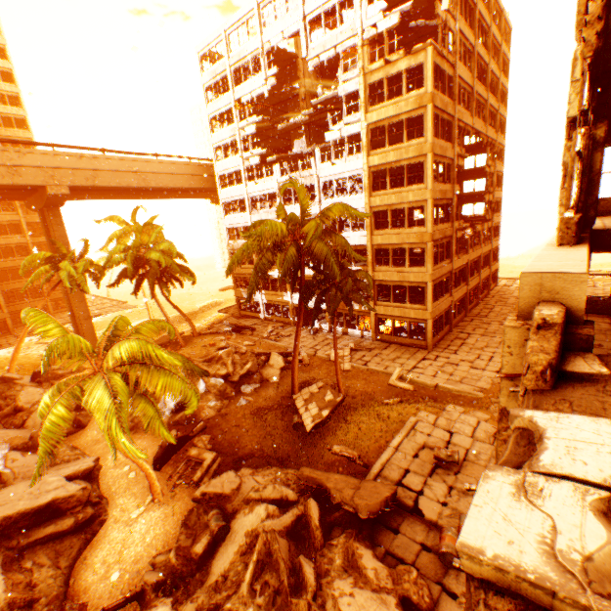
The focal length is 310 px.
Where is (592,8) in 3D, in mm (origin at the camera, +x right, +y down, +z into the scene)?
(3270, -3377, 3536)

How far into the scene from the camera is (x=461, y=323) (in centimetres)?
3053

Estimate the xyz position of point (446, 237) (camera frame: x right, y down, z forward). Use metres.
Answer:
(11.44, -5.54, 25.31)

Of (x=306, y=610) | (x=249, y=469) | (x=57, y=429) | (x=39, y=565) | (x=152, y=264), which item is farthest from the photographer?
(x=152, y=264)

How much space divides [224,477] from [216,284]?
65681mm

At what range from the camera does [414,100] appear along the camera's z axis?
21216 millimetres

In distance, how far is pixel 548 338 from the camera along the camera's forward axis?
227cm

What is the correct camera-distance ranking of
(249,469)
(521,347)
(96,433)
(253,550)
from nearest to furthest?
(521,347) → (253,550) → (249,469) → (96,433)

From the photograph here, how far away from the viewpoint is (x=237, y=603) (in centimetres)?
801

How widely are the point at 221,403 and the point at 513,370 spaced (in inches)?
755

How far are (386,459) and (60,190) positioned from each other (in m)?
34.8

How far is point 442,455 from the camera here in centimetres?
1252

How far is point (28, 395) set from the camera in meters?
19.4

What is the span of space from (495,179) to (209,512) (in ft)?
137

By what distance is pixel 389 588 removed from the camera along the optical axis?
325 inches

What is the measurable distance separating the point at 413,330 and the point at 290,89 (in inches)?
1062

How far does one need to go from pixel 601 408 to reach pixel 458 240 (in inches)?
1166

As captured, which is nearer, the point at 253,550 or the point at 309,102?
the point at 253,550

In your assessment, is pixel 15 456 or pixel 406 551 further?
pixel 15 456

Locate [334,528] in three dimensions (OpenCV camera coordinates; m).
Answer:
(0.98, 7.40, 10.35)

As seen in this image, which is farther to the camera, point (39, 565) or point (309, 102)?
point (309, 102)

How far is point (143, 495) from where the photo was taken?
13.3 meters

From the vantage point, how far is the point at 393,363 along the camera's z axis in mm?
23702
